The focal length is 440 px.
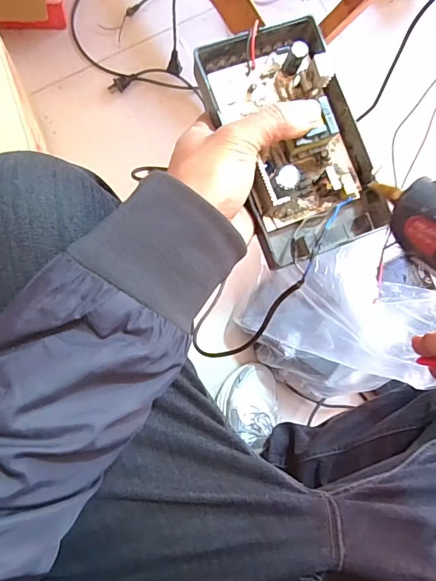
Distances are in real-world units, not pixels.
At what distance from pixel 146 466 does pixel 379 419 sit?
0.372 metres

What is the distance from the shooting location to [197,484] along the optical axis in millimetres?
332

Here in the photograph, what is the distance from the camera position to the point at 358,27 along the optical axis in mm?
902

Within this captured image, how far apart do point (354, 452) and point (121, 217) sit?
46.8 centimetres

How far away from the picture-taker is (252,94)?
329 millimetres

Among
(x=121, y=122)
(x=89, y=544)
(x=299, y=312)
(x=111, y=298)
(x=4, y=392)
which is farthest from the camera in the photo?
(x=121, y=122)

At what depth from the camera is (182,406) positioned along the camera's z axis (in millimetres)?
336

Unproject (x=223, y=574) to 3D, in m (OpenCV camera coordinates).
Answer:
(0.004, 0.214, 0.332)

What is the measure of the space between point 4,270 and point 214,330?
558 mm

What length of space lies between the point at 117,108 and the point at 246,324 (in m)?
0.446

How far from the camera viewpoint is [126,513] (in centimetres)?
31.5

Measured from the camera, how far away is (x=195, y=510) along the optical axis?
334 mm

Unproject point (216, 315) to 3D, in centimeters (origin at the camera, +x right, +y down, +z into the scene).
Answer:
(-0.4, 4.6, 81.1)

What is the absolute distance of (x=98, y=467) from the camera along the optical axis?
0.832 feet

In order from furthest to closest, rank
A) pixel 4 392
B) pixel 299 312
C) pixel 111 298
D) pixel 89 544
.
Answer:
1. pixel 299 312
2. pixel 89 544
3. pixel 111 298
4. pixel 4 392

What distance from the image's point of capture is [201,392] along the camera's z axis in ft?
1.164

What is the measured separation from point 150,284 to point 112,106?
63.8 cm

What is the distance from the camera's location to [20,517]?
21.9 cm

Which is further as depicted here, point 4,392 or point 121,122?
point 121,122

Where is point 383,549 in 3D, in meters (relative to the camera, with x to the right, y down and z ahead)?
(0.137, 0.214, 0.364)

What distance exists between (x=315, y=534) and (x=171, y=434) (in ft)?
0.487

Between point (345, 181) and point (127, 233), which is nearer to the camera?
point (127, 233)

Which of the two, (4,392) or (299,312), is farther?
(299,312)
